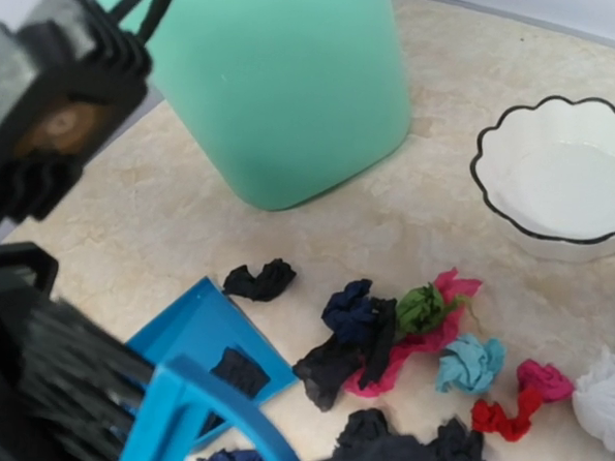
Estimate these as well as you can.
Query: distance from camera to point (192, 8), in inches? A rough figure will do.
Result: Point (192, 8) sits about 12 inches away.
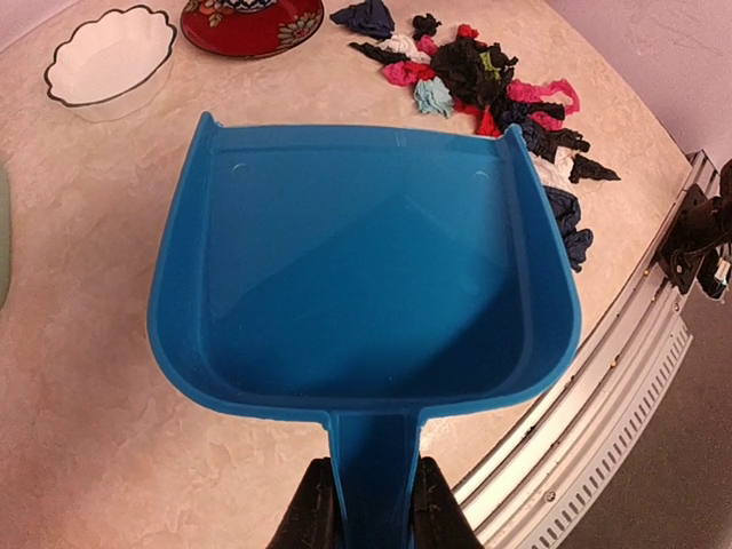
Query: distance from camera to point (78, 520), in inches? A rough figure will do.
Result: Point (78, 520) sits about 9 inches away.
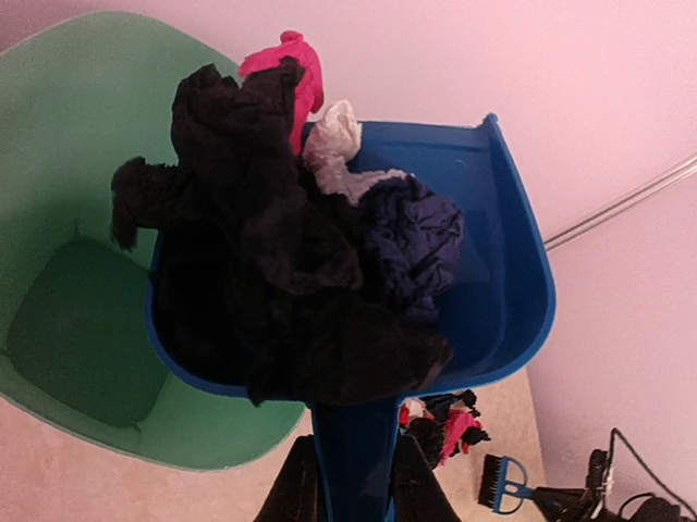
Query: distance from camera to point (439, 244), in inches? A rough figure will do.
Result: Point (439, 244) sits about 4 inches away.
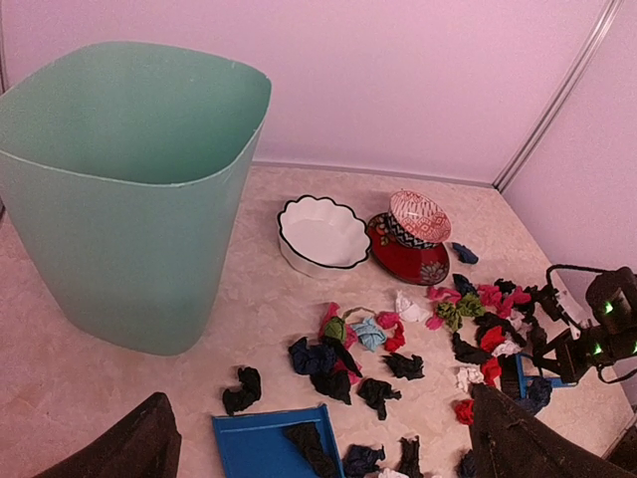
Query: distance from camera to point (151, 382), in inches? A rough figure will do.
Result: Point (151, 382) sits about 13 inches away.
